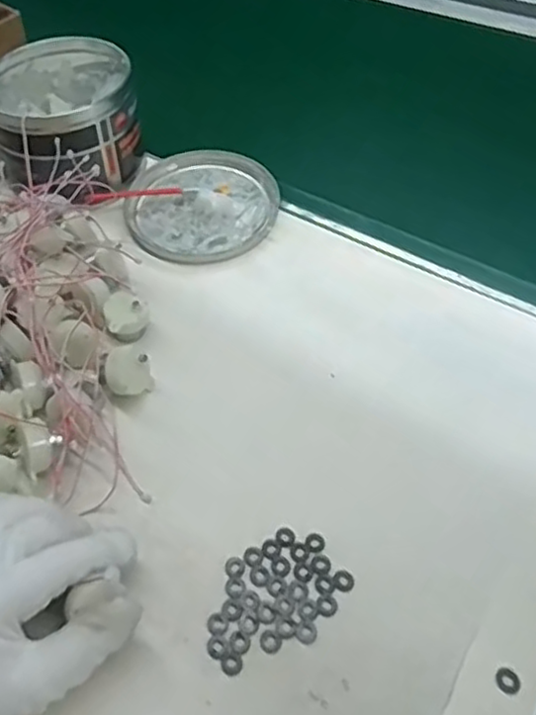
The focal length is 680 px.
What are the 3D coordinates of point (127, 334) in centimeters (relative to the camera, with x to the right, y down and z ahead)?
(-10.0, -1.8, 47.9)

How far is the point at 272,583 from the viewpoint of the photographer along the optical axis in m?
0.399

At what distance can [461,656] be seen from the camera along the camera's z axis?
0.381m

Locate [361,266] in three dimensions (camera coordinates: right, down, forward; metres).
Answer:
(0.071, -0.073, 0.536)

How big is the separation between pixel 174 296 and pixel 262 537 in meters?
0.189

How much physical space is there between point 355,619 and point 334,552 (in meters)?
0.034

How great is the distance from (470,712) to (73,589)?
0.196 meters

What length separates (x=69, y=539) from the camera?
0.370 metres

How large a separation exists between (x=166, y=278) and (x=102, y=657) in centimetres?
26.1

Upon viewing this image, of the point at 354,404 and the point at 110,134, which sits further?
the point at 110,134

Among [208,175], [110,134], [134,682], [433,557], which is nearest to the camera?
[134,682]

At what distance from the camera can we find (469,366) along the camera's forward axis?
490 mm

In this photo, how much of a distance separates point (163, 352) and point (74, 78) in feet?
0.982

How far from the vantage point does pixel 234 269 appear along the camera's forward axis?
1.755ft

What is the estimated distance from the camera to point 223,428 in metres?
0.458

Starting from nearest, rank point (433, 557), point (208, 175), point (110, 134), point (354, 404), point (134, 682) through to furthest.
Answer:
point (134, 682) < point (433, 557) < point (354, 404) < point (110, 134) < point (208, 175)

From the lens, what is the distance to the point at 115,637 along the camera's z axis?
0.357 m

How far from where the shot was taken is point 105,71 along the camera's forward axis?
0.592 meters

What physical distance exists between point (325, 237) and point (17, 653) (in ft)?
1.165

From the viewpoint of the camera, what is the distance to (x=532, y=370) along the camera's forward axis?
483 mm

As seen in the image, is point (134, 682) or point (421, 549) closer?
point (134, 682)

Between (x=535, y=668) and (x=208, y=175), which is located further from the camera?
(x=208, y=175)

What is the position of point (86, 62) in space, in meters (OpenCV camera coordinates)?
(-0.171, -0.276, 0.592)
